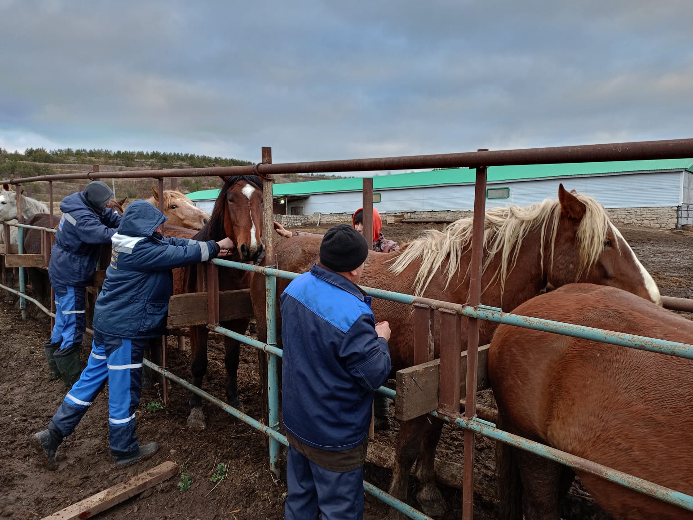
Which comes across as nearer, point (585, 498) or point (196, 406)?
point (585, 498)

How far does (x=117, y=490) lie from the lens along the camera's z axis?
276cm

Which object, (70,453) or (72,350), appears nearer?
(70,453)

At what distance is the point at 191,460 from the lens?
3.25m

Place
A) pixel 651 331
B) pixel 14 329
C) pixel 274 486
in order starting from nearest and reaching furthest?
pixel 651 331 < pixel 274 486 < pixel 14 329

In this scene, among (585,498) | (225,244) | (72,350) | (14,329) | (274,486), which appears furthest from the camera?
(14,329)

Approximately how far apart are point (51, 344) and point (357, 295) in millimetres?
4483

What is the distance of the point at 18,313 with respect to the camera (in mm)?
7378

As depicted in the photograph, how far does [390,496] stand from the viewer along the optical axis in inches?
86.6

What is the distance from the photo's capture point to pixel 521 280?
2.64m

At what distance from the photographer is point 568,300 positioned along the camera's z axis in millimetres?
2046

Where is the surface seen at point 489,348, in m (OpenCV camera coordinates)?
(0.72, 0.45, 2.20)

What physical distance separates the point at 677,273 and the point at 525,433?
11229mm

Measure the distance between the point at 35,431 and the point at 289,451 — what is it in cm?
293

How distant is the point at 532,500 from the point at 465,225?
1570 millimetres

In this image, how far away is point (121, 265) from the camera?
2.95m

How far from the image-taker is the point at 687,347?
1.23m

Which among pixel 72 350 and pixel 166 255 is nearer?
pixel 166 255

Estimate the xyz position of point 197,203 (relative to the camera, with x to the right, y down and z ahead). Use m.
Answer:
(-12.94, -4.87, 37.46)

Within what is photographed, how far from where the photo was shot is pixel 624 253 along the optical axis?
2.59 m

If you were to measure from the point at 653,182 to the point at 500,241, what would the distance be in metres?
25.8

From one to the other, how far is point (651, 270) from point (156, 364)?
11.4 meters

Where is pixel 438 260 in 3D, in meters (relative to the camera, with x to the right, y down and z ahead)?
(0.59, 0.00, 2.82)
